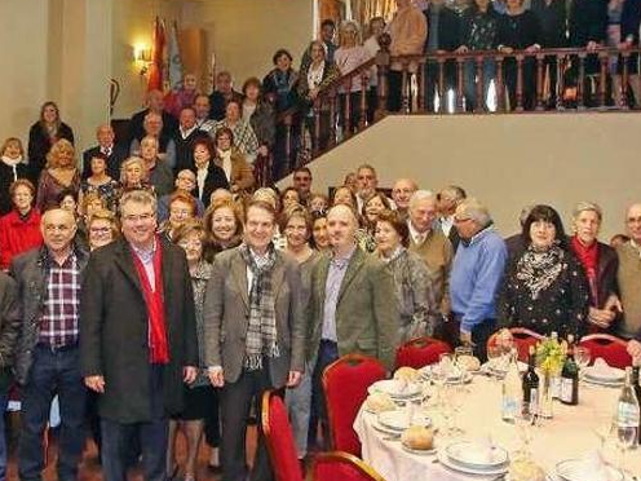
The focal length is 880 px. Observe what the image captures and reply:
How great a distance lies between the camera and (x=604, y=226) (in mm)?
8620

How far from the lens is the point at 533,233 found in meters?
4.83

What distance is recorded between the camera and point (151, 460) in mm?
4574

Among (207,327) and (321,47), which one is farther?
(321,47)

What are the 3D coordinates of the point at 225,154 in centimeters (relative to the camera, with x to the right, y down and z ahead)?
(-92, -83, 848)

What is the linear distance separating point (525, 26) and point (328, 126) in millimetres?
2307

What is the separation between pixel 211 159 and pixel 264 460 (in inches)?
147

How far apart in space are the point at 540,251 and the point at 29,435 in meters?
2.90

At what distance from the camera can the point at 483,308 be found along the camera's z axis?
530cm

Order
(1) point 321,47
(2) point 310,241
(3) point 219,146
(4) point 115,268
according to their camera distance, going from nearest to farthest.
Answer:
(4) point 115,268, (2) point 310,241, (3) point 219,146, (1) point 321,47

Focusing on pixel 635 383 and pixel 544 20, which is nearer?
pixel 635 383

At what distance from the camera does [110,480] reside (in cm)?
434

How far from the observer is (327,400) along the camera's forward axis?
156 inches

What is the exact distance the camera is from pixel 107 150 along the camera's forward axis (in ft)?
27.6

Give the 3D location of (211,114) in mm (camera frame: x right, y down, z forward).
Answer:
(-1228, -1413, 9904)

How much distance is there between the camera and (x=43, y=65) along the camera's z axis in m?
10.2

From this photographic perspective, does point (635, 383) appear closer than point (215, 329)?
Yes

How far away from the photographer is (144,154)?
786cm

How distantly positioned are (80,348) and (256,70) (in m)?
9.35

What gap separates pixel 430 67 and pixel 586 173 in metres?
1.90

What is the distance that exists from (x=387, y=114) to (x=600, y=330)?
4.76 meters

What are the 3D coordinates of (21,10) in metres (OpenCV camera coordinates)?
(-3.33, -2.55, 9.80)

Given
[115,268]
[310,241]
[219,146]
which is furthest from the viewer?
[219,146]
